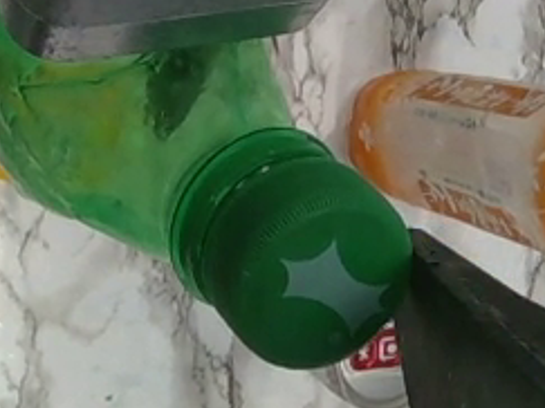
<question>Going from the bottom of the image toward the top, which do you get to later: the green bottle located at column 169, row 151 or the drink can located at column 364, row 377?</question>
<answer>the green bottle</answer>
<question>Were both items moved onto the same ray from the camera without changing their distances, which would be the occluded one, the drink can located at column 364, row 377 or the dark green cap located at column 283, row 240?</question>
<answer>the drink can</answer>
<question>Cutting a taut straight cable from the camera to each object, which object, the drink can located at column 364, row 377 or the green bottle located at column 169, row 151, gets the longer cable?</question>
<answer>the drink can</answer>
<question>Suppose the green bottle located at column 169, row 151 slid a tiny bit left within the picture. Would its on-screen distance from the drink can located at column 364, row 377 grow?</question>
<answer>yes</answer>
